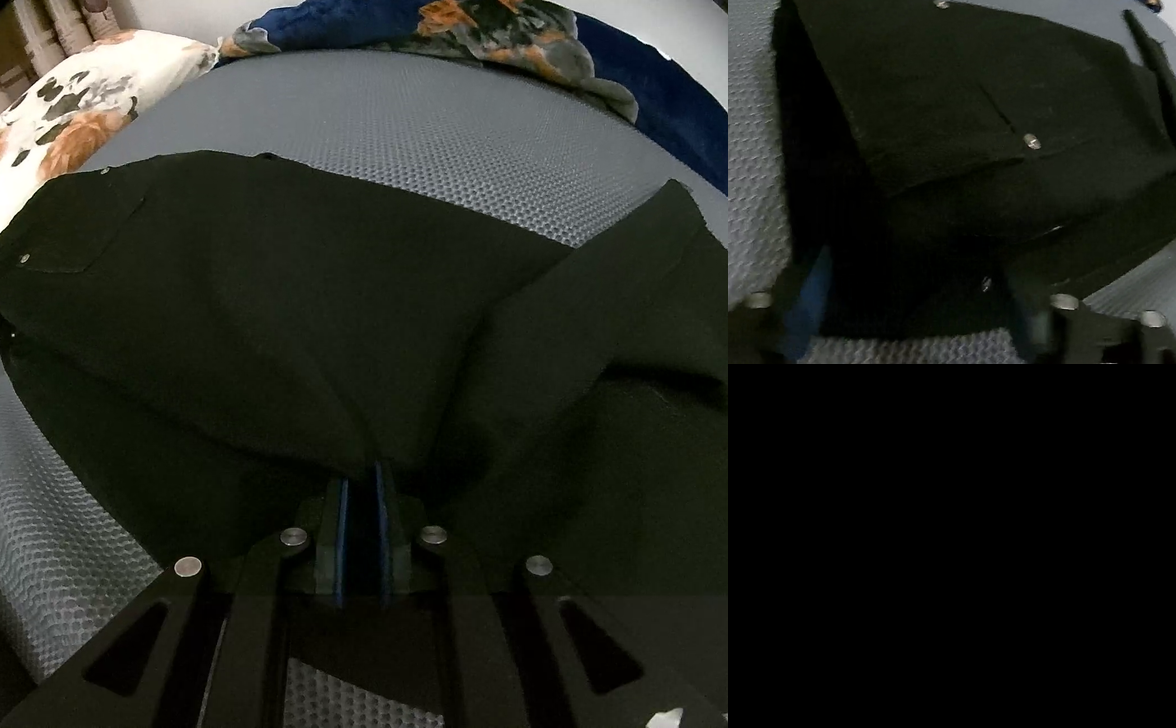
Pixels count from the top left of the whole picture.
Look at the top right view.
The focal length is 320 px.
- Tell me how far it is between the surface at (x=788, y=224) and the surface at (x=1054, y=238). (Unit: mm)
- Around 147 mm
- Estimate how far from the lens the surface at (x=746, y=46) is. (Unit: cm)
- Around 15.8 cm
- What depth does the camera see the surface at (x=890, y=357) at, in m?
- Around 0.135 m
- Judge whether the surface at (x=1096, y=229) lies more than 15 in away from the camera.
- Nope
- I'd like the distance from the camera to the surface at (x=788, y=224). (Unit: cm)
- Around 13.9 cm
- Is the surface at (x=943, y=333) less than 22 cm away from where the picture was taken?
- Yep
